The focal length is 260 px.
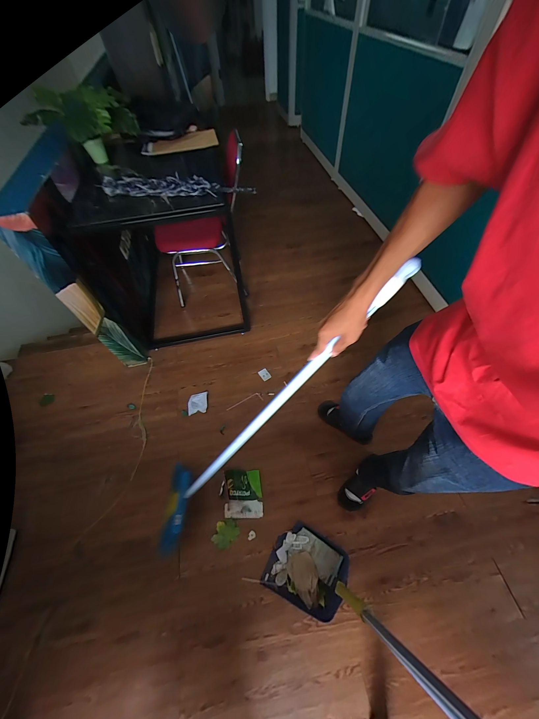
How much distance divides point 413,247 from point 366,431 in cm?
96.1

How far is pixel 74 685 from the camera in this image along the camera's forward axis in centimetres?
86.0

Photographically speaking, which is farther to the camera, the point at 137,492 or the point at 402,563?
the point at 137,492

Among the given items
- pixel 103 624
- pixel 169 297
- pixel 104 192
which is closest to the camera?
pixel 103 624

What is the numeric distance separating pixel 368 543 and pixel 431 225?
1.183 metres

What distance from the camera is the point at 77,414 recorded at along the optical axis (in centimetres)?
141.3

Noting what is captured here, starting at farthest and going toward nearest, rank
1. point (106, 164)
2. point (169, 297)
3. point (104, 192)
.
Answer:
point (169, 297), point (106, 164), point (104, 192)

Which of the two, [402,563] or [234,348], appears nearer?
[402,563]

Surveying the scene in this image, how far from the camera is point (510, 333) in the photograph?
0.284 meters

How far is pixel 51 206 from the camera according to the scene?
3.148 feet

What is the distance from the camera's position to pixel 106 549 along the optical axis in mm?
1053

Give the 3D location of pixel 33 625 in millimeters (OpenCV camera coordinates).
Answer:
(-860, 970, 947)

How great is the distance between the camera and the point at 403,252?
38.9 cm

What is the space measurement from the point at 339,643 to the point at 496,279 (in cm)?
124.8

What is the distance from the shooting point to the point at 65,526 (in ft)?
3.551

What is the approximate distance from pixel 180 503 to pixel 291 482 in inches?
18.94

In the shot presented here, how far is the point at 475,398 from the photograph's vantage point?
423 mm

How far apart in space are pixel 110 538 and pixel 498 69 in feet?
5.037

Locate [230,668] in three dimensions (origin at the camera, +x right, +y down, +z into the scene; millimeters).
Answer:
(-131, 1038, 873)

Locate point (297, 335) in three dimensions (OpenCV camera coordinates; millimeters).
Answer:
(175, -154, 1657)

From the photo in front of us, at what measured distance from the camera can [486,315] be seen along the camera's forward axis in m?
0.304

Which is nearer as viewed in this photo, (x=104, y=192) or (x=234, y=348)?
(x=104, y=192)

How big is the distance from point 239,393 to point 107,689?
3.720 ft
